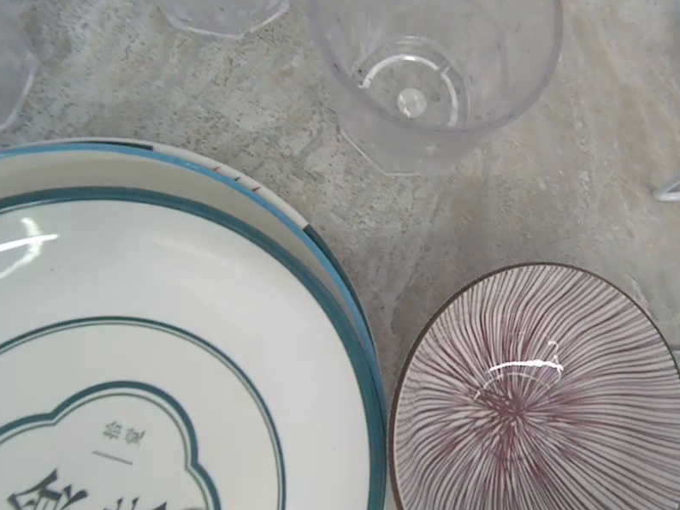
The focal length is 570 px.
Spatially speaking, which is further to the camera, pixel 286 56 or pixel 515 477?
pixel 286 56

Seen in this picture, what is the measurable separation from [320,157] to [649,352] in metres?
0.161

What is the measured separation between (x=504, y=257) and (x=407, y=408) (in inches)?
3.54

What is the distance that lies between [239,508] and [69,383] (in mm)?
67

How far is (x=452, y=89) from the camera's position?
26.5cm

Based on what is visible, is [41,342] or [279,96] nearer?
[41,342]

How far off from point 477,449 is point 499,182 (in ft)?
0.370

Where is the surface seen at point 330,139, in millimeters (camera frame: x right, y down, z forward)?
(-2, -49, 268)

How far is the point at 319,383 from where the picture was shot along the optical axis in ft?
0.710

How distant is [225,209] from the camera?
0.735ft

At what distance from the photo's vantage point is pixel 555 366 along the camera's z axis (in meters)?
0.242

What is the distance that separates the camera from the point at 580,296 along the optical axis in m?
0.214

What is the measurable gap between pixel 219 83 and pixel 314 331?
118 mm

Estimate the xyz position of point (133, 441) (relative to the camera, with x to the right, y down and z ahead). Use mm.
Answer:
(-64, 57, 219)

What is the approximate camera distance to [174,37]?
273 mm

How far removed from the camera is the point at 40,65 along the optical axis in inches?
10.68

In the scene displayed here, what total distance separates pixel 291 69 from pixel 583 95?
0.471 feet

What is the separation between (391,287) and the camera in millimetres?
261

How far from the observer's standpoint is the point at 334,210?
0.866ft

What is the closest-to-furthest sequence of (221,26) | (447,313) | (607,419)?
(447,313) < (607,419) < (221,26)

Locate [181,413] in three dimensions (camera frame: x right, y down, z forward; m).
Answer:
(-0.050, 0.049, 0.221)

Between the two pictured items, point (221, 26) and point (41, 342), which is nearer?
point (41, 342)

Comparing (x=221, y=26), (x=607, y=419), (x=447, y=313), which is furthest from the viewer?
(x=221, y=26)
